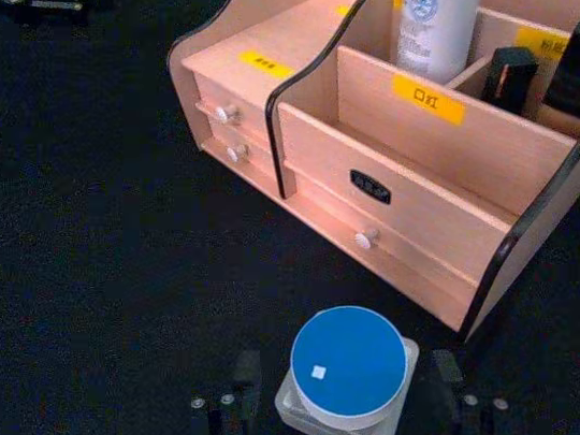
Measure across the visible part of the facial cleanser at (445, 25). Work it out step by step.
Real size ~ 4.2 cm
Edge pixels: (400, 20), (473, 29)
Size in the image = sqrt((473 - 400)**2 + (29 - 20)**2) = 74 px
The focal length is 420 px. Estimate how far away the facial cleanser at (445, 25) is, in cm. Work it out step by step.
Depth = focal length * real size / size in the image = 420 * 4.2 / 74 = 23.8 cm
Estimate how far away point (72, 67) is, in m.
0.49
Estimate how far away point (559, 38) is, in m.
0.23
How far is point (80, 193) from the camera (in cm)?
35.4
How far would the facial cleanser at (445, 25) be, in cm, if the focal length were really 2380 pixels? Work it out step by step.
Depth = focal length * real size / size in the image = 2380 * 4.2 / 74 = 135.1 cm
